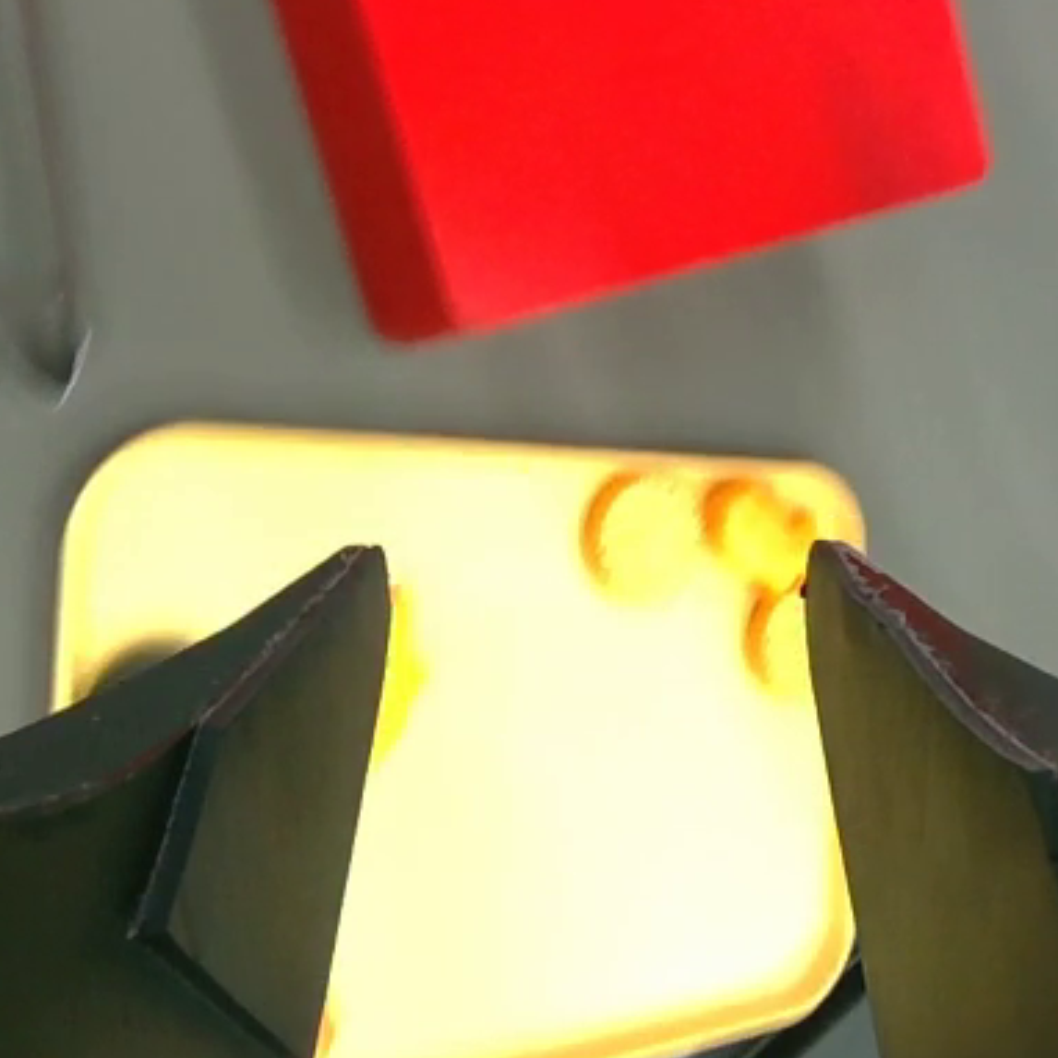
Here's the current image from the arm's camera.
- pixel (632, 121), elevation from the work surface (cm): 6.7
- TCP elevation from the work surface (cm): 22.5
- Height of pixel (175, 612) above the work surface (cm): 0.0
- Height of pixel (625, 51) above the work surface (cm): 6.7
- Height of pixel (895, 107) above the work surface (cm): 6.6
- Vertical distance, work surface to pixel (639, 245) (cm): 6.7
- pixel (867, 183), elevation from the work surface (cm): 6.5
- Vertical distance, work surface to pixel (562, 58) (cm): 6.7
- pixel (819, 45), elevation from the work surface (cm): 6.6
